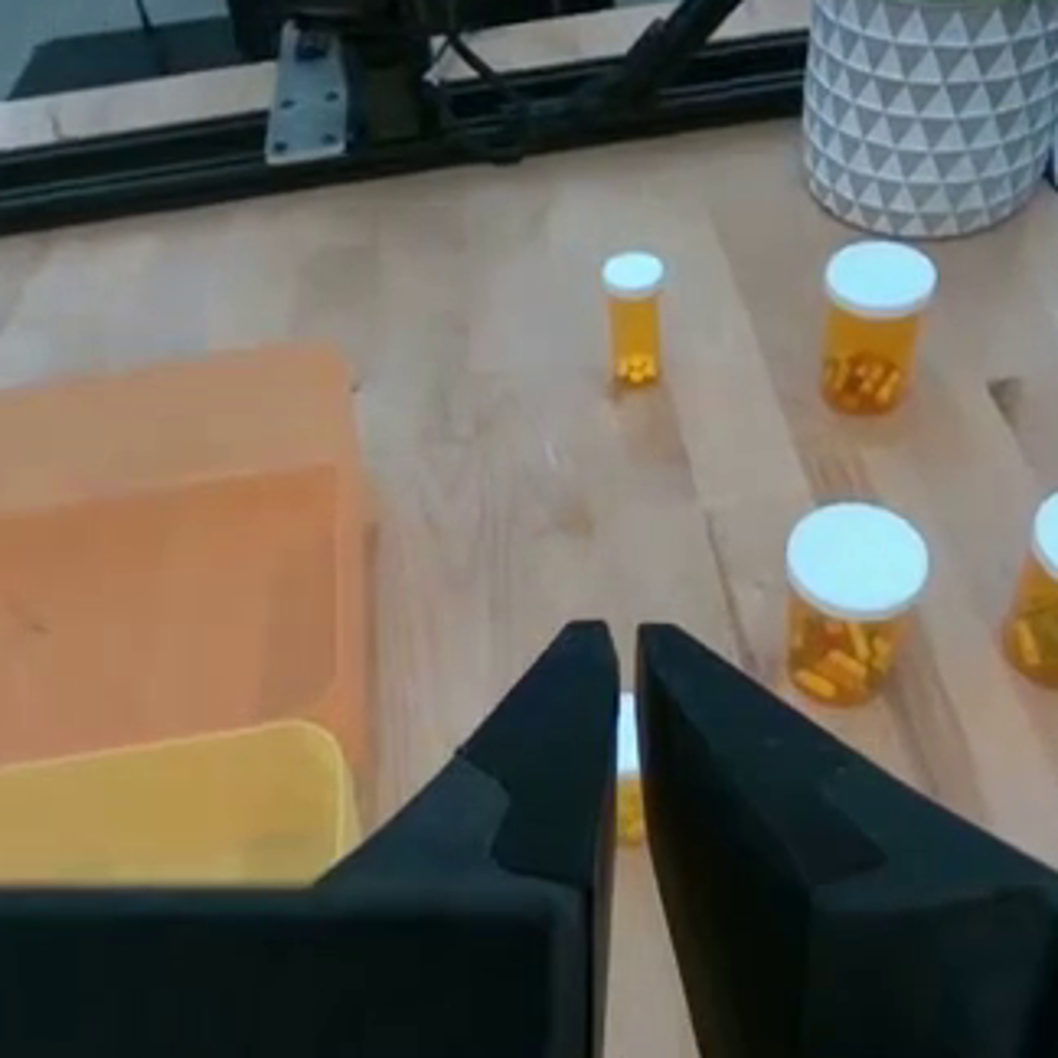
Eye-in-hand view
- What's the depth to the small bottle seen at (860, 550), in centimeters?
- The small bottle seen at (860, 550) sits about 34.6 cm away.
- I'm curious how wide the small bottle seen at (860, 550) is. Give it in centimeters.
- Roughly 3.7 cm.
